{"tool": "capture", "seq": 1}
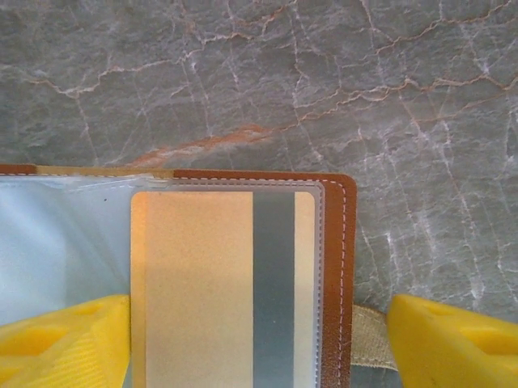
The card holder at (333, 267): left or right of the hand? Right
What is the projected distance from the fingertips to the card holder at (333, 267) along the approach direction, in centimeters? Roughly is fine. 1 centimeter
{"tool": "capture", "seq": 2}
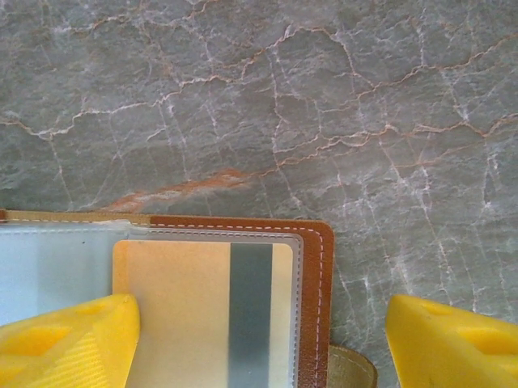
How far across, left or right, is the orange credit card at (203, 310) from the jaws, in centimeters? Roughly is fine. Left: 2 centimeters
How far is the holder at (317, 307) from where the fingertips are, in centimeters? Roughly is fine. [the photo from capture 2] 2 centimeters
